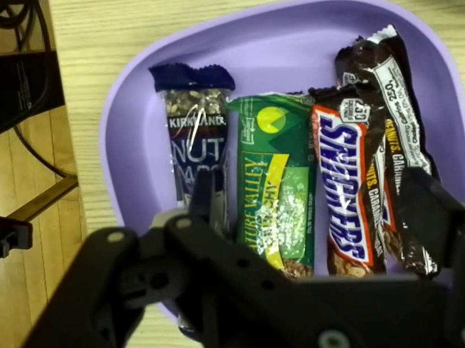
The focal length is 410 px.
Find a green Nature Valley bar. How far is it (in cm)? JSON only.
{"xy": [270, 131], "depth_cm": 20.4}
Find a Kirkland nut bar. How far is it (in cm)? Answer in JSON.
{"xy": [198, 143], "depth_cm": 21.3}
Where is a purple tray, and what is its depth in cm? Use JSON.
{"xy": [301, 53], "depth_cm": 21.6}
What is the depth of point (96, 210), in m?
0.254
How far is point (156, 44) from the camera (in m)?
0.198
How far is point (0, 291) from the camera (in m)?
1.200
